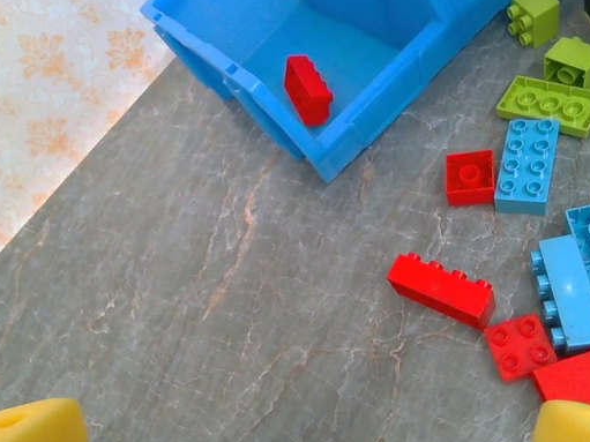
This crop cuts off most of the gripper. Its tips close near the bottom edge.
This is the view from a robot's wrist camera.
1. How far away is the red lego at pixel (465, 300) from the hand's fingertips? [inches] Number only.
7.9
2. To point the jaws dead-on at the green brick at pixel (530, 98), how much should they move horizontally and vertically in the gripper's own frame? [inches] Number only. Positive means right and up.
[6.4, 1.2]
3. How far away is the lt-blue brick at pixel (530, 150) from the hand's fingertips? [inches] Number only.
11.0
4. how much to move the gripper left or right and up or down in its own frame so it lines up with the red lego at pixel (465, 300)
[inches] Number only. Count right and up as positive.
[3.7, -2.8]
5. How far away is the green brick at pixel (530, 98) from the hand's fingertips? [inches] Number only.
12.9
